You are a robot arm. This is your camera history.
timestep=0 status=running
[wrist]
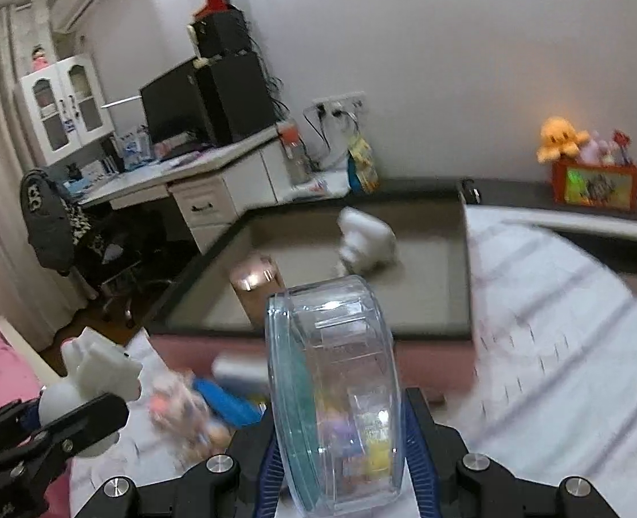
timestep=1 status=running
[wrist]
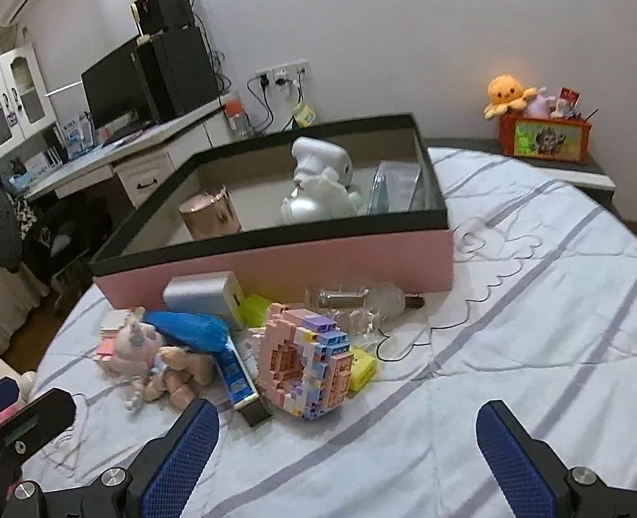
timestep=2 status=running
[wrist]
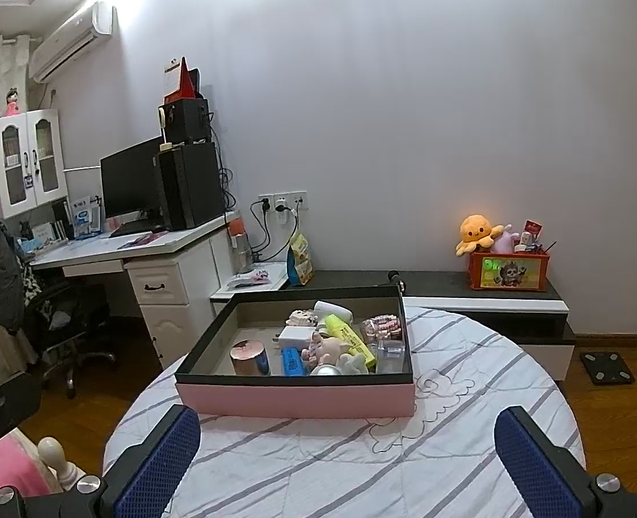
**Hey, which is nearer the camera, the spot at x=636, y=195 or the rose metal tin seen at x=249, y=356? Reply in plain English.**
It's the rose metal tin seen at x=249, y=356.

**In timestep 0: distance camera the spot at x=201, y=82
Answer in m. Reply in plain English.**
About 1.23m from the camera.

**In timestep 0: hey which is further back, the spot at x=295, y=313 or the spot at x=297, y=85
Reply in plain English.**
The spot at x=297, y=85, it's more distant.

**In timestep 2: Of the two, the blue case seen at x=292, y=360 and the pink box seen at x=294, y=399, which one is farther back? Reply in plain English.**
Probably the blue case.

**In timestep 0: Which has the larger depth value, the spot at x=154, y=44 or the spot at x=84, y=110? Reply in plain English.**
The spot at x=84, y=110, I'd say.

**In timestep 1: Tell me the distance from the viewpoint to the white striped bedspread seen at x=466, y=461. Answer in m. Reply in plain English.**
0.13m from the camera.

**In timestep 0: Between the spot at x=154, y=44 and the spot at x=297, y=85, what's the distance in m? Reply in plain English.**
Straight line: 1.00m.

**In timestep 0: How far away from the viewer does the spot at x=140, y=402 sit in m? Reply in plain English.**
That's 0.28m.

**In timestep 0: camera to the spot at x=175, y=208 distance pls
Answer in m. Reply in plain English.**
That's 2.23m.

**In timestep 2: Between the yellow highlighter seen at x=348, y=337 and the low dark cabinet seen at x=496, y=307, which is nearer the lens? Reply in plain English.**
The yellow highlighter, it seems.

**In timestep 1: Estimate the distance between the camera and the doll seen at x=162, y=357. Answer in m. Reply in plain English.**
I'd say 0.18m.

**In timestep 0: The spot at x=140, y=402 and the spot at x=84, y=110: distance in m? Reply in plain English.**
approx 2.49m

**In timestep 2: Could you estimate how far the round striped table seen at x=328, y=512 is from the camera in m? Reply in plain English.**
Around 0.24m.

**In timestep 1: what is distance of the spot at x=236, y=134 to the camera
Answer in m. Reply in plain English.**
1.44m.

